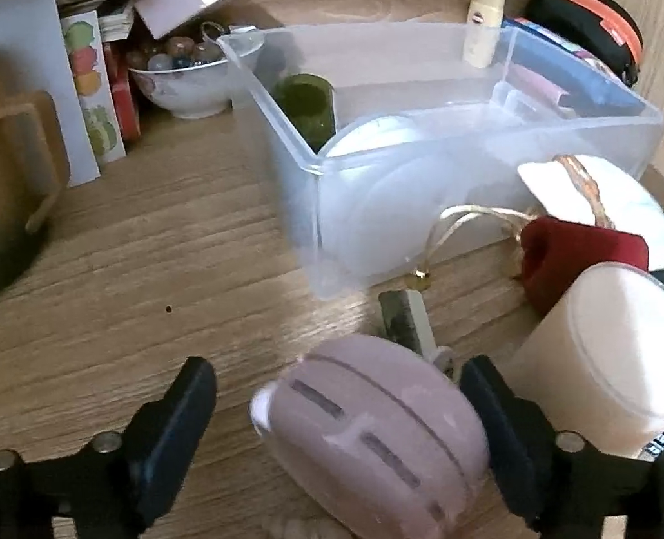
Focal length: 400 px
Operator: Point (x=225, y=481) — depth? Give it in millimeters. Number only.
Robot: 116
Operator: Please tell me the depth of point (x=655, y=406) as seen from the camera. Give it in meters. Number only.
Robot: 0.067
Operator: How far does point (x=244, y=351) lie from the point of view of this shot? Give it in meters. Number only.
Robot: 0.151
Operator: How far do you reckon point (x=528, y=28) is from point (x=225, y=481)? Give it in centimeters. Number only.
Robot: 48.5
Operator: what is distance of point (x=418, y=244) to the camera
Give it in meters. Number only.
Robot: 0.163
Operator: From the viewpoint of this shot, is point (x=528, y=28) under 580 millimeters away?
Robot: Yep.
